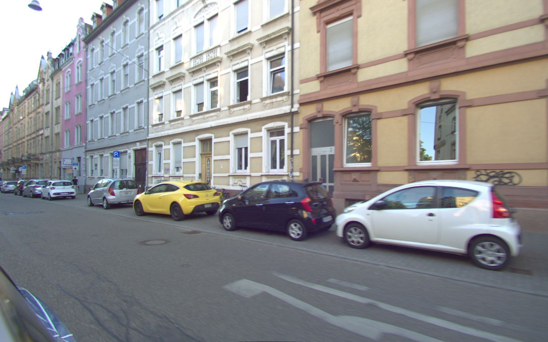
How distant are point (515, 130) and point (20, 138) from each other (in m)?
71.0

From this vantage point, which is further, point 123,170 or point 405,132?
point 123,170

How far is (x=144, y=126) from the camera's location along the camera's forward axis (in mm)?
21533

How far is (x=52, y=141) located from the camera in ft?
127

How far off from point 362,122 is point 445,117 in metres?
3.46

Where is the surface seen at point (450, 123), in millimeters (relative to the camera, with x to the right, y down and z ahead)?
(8243, -2082, 12998)

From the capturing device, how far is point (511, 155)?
7.78m

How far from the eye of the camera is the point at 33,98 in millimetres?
47095

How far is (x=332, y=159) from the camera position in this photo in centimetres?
1148

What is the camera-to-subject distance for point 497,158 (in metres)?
7.98

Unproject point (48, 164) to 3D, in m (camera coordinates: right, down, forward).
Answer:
(-30.49, -0.73, 39.23)

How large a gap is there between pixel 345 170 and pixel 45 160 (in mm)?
46046

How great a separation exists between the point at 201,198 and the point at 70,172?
31.2 m

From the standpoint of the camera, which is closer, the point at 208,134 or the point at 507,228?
the point at 507,228

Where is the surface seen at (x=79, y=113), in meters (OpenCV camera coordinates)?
(-20.90, -6.12, 31.29)

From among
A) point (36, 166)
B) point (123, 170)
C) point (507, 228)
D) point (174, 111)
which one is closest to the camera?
point (507, 228)

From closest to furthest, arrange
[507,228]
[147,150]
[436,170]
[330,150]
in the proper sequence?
[507,228] < [436,170] < [330,150] < [147,150]

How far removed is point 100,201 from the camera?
15.2 meters

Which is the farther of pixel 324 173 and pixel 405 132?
pixel 324 173

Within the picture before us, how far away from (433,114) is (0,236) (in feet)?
47.9

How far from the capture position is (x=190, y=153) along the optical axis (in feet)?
57.8

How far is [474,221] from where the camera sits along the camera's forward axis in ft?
16.0

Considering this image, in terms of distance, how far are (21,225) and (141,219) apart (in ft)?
11.8
